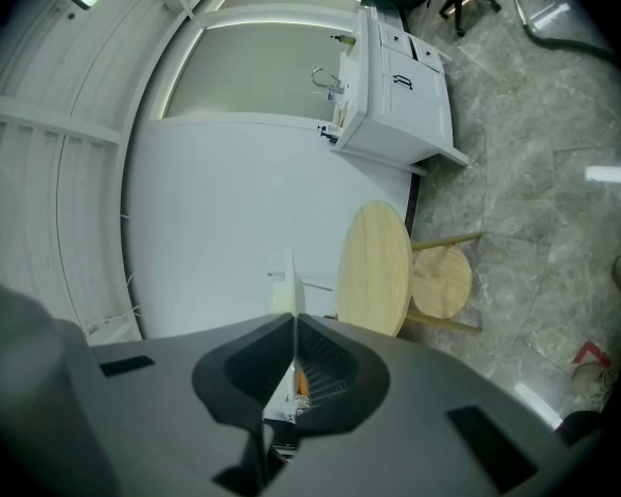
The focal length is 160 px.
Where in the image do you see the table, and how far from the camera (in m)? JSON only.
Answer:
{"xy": [376, 271], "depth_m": 0.490}

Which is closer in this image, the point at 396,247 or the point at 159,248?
the point at 396,247

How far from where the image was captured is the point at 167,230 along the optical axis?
42.86 inches

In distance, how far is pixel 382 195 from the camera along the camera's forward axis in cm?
116.9

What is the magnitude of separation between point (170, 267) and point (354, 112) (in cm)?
180.7

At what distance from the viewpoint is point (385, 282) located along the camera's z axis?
43.2 cm

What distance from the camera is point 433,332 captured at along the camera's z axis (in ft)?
2.791

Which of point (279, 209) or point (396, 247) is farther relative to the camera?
point (279, 209)

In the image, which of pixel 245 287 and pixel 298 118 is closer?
pixel 298 118

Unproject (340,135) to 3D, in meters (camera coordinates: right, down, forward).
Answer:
(0.199, -0.708, 0.863)

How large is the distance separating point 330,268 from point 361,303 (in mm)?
715

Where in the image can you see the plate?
(293,282)

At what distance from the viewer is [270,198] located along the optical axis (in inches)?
43.71

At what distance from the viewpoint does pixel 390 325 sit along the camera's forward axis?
367 millimetres

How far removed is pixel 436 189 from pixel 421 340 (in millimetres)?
1103

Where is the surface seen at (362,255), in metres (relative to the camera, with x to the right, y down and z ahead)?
(0.205, 0.030, 0.613)

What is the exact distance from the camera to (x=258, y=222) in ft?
3.745

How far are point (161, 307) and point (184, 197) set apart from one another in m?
1.206

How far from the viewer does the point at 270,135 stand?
999 millimetres
